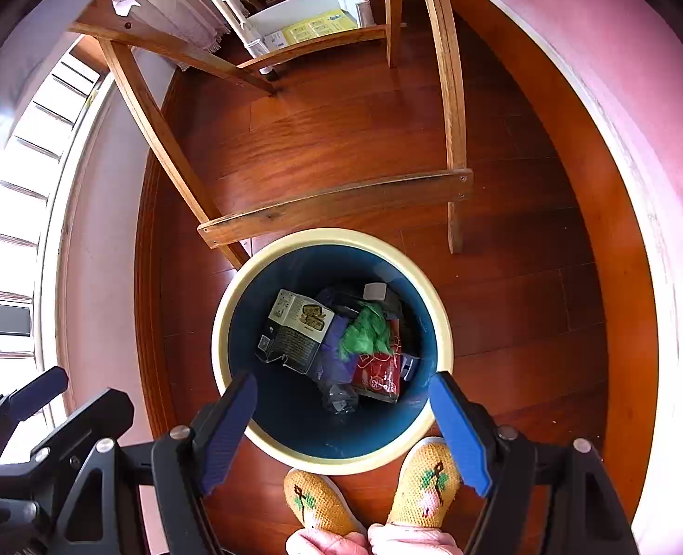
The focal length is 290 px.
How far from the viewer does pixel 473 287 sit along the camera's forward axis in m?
0.45

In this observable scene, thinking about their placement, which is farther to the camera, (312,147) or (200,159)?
(200,159)

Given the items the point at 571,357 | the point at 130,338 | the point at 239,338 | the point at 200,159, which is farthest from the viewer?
the point at 200,159

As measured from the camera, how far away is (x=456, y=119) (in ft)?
0.93

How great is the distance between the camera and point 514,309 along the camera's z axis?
0.42m

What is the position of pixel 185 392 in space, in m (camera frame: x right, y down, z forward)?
(-0.381, 0.272, 0.573)

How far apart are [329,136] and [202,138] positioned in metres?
0.41

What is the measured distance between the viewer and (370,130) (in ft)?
1.87

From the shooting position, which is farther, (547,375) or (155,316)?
(155,316)

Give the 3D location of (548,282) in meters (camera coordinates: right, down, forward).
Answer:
(0.374, 0.001, 0.414)

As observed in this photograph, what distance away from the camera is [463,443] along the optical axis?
0.07m

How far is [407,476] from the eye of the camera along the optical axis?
386 mm

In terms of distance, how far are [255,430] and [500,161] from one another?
1.994ft

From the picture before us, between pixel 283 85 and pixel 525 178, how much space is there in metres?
0.67

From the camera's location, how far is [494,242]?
0.45m

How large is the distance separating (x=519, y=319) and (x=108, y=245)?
2.787 ft

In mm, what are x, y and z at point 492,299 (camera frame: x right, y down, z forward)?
(259, 34, 439)

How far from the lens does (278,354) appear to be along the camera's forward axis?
0.34 meters

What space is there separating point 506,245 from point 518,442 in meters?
0.47

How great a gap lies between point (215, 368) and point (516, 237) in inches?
20.16

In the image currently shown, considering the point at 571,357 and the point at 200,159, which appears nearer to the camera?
the point at 571,357

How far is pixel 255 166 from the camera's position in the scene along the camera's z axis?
24.67 inches

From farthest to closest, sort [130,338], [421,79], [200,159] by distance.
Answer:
[200,159], [421,79], [130,338]
